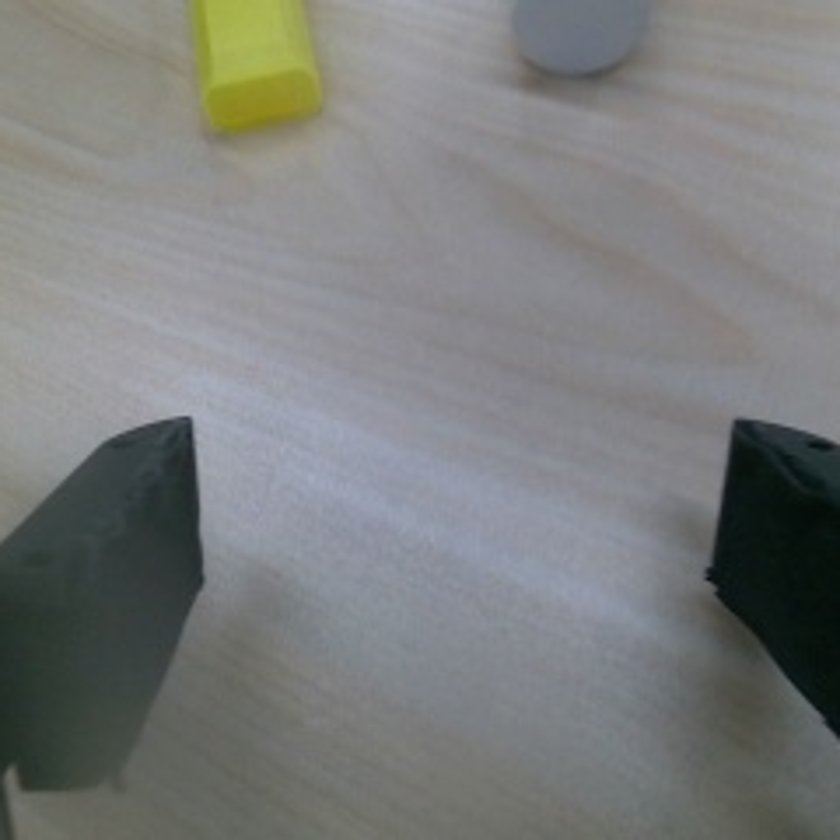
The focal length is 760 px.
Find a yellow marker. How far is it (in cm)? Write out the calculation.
Pixel: (253, 50)
Opposite edges: (202, 67), (313, 53)
Apparent size = sqrt((313 - 202)**2 + (67 - 53)**2) = 112 px
Physical size ~ 2.2 cm
Distance = focal length * physical size / apparent size = 760 * 2.2 / 112 = 14.9 cm
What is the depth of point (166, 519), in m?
0.083
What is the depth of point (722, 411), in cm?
11.8
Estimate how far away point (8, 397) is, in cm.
13.3
